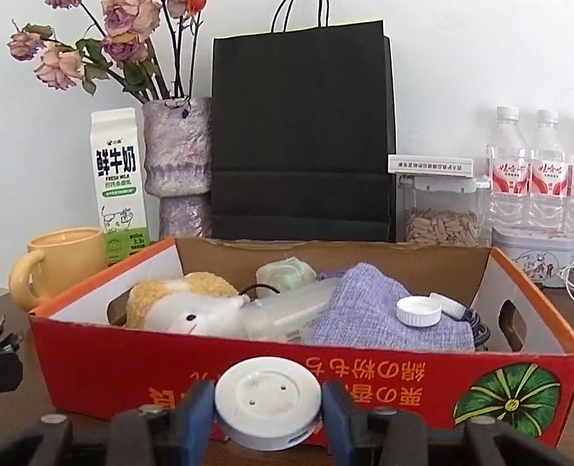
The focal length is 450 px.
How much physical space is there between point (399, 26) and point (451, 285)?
41.3cm

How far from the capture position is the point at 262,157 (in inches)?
24.10

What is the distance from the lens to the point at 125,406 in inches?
9.70

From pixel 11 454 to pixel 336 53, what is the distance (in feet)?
1.87

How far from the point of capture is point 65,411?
0.26 m

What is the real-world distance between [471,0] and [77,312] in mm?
651

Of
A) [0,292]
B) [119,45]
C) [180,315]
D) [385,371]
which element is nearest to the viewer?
[385,371]

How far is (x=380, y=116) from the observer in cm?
54.1

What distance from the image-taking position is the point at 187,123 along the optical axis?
63.0 centimetres

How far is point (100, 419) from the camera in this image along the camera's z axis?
0.843ft

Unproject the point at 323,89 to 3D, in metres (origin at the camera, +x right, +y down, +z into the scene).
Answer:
(0.048, -0.187, 0.568)

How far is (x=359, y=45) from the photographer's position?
21.09 inches

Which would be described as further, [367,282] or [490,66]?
[490,66]

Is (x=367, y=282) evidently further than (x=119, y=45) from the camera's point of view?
No

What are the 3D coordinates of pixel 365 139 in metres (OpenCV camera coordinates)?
(0.099, -0.119, 0.555)

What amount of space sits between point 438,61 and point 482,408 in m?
0.55

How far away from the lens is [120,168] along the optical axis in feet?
2.05

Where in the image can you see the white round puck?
(268, 402)
